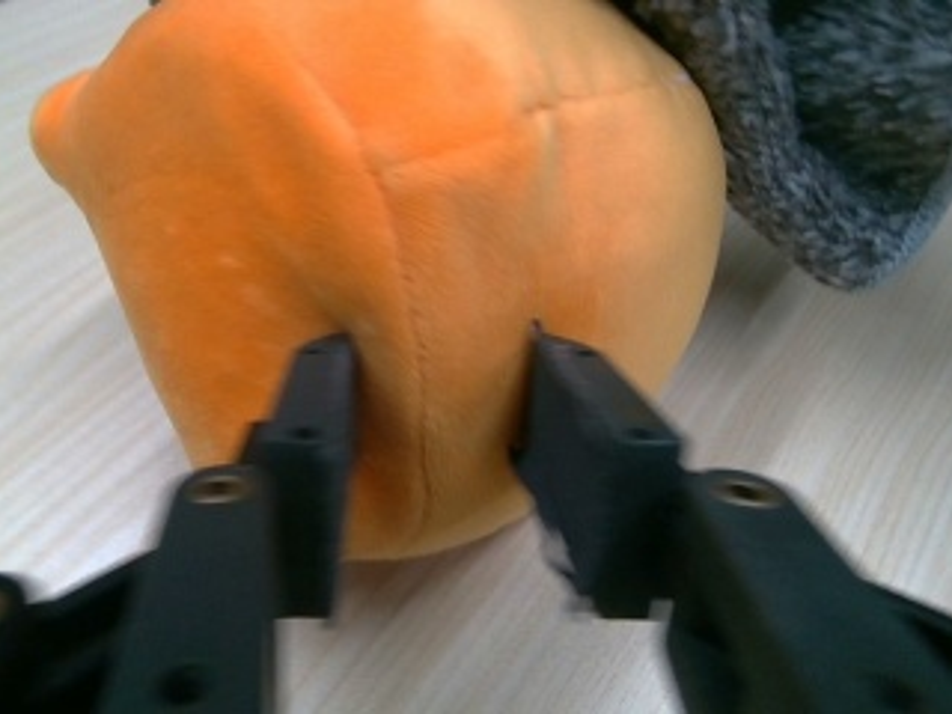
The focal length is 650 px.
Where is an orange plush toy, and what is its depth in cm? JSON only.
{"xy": [382, 224], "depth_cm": 10.3}
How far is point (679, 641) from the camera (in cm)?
7.3
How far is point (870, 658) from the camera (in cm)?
4.9
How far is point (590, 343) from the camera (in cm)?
10.3
